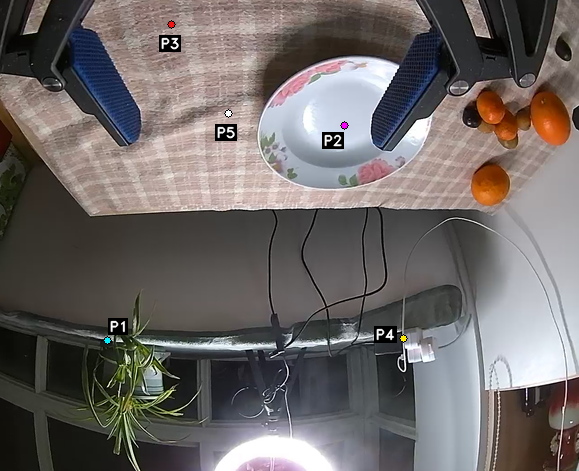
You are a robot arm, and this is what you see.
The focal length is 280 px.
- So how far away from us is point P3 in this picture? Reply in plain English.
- Point P3 sits 15.5 cm from the camera.
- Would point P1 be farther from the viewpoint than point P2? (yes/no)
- yes
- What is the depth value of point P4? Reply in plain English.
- Seen from the camera, point P4 lies at a depth of 51.0 cm.
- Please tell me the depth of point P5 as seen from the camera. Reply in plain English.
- The estimated depth of point P5 from the camera is 25.3 cm.
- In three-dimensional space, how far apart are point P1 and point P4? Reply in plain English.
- Point P1 and point P4 are 58.2 cm apart.
